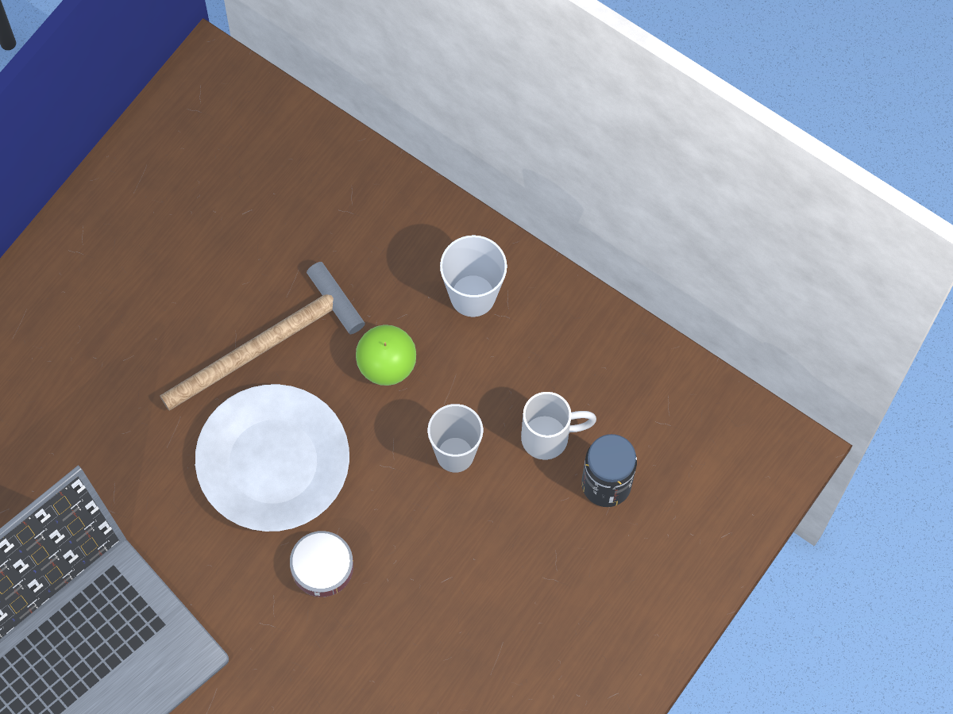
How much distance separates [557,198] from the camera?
3523 millimetres

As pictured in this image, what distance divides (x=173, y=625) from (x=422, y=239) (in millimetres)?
655

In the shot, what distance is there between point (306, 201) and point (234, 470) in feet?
1.359

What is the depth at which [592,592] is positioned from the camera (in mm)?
3326

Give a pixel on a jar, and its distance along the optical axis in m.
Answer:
(609,470), 3.252 m

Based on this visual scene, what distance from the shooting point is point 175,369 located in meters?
3.429

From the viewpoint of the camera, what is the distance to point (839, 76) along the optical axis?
4.372 metres

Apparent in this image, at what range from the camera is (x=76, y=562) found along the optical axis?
3.286m

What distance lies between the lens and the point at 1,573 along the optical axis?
3.184 m

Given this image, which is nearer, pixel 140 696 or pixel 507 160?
pixel 140 696

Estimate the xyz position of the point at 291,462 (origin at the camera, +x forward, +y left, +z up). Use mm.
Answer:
(3381, 255, -145)

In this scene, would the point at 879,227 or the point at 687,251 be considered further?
the point at 687,251

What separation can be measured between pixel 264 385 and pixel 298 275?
0.588 ft

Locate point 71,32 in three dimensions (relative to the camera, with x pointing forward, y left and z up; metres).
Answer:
(3.248, 0.535, 0.430)

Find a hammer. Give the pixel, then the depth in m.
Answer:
(272,336), 3.421 m

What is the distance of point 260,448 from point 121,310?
28.8 centimetres

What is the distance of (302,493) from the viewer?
3.365m

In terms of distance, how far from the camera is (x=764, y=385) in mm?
3621

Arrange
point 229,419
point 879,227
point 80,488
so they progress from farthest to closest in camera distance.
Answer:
point 229,419, point 80,488, point 879,227
